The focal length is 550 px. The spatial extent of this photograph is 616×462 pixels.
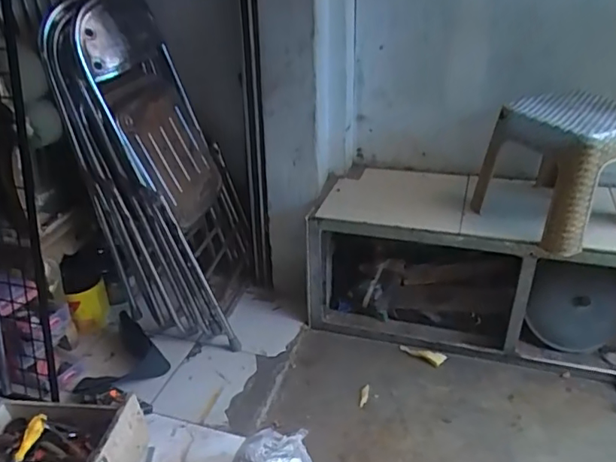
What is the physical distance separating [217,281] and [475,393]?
86.6 centimetres

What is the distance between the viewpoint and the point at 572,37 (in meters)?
1.509

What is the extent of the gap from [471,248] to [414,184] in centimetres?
30.7

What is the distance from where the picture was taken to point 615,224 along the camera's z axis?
1.472m

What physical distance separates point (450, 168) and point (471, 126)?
0.143 meters

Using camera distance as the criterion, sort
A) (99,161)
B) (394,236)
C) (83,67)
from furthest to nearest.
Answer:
(394,236) > (99,161) > (83,67)

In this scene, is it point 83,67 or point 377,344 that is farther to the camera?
point 377,344

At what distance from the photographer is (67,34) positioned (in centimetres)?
122.1

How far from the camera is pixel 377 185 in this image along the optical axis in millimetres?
1715

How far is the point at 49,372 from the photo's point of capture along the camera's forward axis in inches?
53.92

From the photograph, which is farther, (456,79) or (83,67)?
(456,79)

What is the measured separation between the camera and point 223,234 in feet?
5.913

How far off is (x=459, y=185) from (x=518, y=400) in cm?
62.5

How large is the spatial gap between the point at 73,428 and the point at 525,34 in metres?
1.523

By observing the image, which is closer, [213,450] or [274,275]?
[213,450]

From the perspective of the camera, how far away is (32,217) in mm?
1309

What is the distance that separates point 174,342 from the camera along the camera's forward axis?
1577 mm

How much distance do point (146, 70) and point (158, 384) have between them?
2.857ft

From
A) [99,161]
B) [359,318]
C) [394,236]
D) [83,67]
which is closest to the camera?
[83,67]

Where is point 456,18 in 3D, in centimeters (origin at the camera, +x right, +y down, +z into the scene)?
(41.1, -58.7, 157.4)

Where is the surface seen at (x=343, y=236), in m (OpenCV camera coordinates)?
(0.101, 0.017, 1.587)

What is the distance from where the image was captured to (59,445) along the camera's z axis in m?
1.189

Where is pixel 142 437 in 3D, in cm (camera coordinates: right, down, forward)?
(-39.1, 48.9, 124.9)
